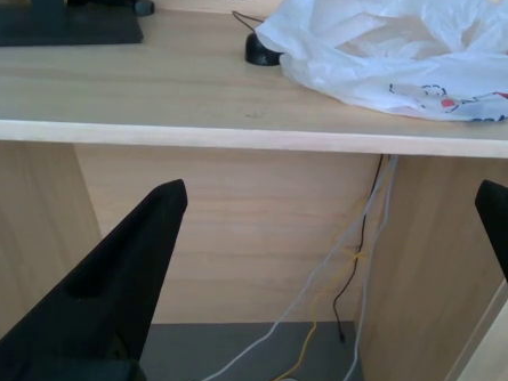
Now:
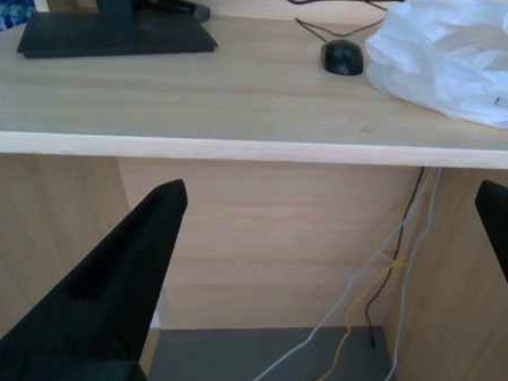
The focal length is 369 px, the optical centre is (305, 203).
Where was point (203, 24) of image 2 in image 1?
[143, 17]
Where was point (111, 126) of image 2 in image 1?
[9, 110]
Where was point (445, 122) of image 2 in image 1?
[345, 109]
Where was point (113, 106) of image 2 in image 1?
[18, 93]
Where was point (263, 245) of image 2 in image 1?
[226, 238]
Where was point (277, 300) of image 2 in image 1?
[245, 294]
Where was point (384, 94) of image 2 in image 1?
[293, 82]
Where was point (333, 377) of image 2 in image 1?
[300, 371]
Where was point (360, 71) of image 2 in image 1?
[277, 61]
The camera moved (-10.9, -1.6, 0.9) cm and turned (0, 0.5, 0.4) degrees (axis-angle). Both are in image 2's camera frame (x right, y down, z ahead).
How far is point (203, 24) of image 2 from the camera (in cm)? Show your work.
Same point in image 1: (143, 17)
Lens distortion: small
Corrected for the turn = (143, 17) rotated by (0, -0.5, -0.4) degrees = (138, 17)
Disparity in x = 138 - 203 = -65 px
Pixels from centre = 138 - 305 = -167 px
Depth = (focal length * move right - pixels from centre * move ahead) / disparity = (369 * (-10.9) - (-167) * 0.9) / (-65) = (-4022.1 - (-150.3)) / (-65) = -3871.8 / (-65) = 59.6 cm
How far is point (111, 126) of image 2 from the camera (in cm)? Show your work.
Same point in image 1: (9, 110)
Lens distortion: too large to triangulate
Depth ~ 33.7 cm
